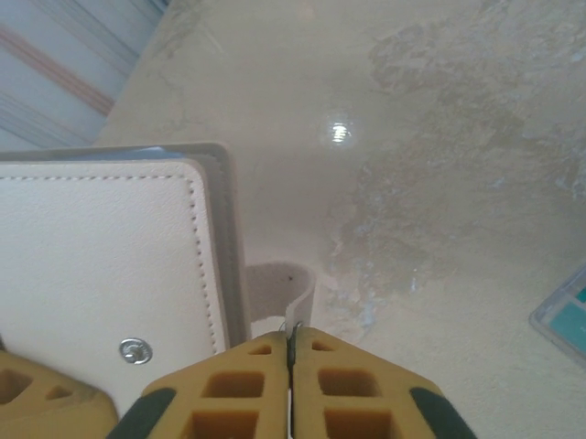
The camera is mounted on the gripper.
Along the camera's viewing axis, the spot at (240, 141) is forty-two centimetres out.
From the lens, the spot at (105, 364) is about ten centimetres away.
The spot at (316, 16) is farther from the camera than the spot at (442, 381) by twenty centimetres.
